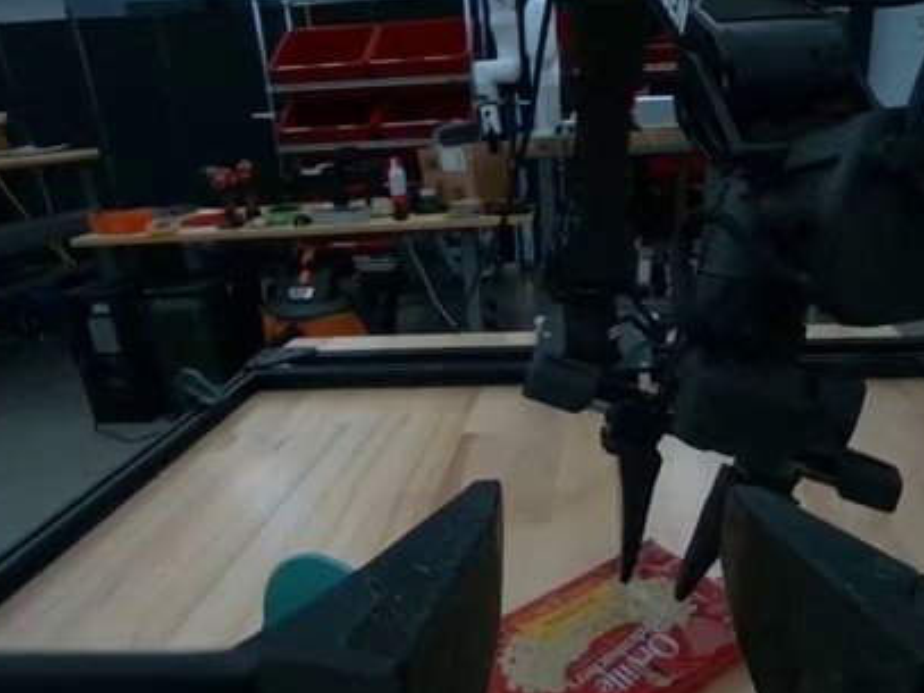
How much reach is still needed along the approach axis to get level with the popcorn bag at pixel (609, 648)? Around 22.6cm forward.
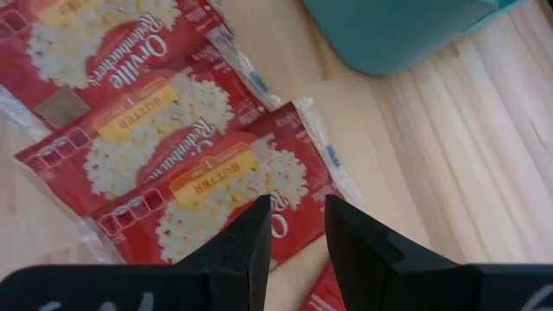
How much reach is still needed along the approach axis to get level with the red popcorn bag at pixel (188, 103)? Around 12.0cm forward.
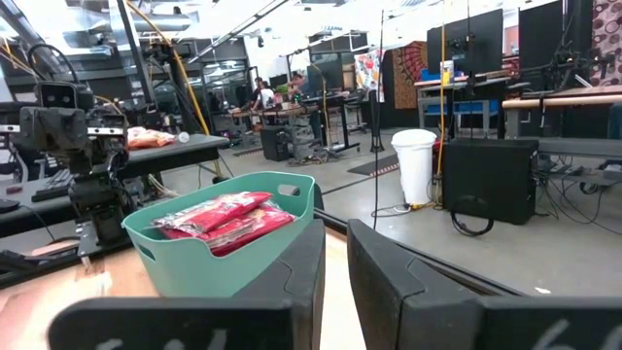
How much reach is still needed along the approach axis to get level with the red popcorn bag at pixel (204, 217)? Around 29.1cm forward.
